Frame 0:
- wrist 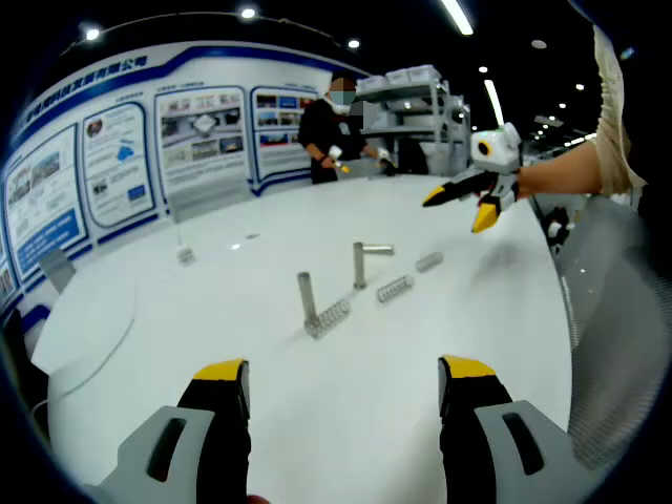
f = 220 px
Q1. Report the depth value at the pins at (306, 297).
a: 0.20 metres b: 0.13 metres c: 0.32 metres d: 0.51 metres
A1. a

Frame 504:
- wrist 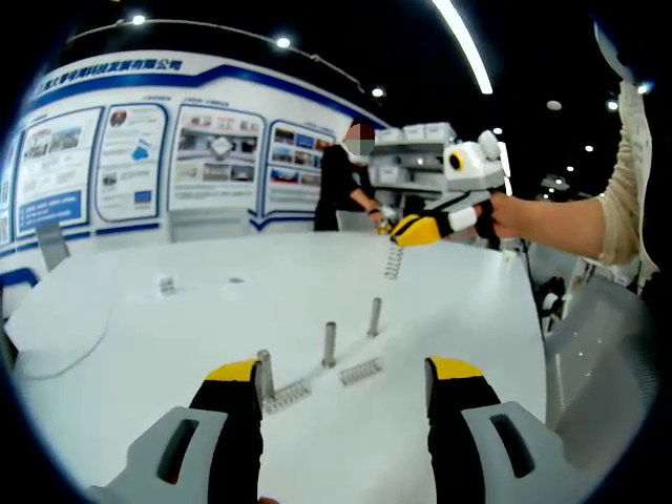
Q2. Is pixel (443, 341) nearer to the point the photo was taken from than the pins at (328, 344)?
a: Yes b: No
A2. b

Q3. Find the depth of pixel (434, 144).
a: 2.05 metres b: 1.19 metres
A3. a

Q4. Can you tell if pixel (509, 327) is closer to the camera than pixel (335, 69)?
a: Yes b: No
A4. a

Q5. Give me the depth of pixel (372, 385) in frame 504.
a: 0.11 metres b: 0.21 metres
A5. b

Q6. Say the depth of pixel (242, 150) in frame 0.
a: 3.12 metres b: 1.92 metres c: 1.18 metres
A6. b

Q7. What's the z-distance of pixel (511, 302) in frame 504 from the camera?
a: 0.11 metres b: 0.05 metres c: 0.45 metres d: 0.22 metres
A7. c

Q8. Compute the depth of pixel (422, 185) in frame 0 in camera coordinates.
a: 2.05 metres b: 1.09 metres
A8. b

